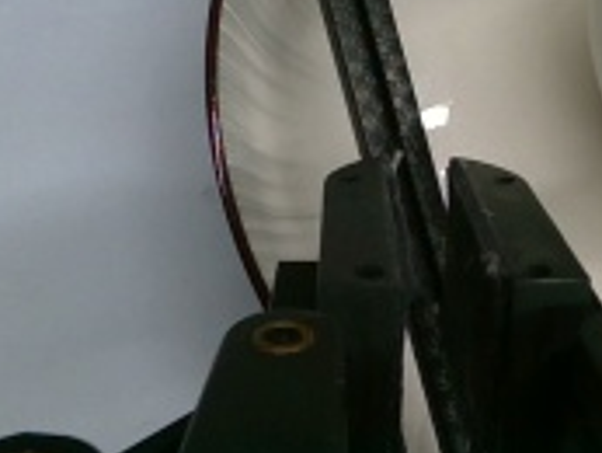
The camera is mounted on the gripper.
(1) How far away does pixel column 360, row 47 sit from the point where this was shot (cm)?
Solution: That's 11 centimeters.
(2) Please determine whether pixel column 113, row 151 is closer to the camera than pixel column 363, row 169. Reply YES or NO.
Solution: NO.
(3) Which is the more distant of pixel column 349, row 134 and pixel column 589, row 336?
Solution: Pixel column 349, row 134 lies farther out.
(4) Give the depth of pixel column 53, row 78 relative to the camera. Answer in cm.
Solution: About 15 centimeters from the camera.
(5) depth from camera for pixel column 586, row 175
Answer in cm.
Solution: It's roughly 16 centimeters from the lens.
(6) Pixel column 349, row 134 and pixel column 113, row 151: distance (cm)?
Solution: About 5 centimeters apart.
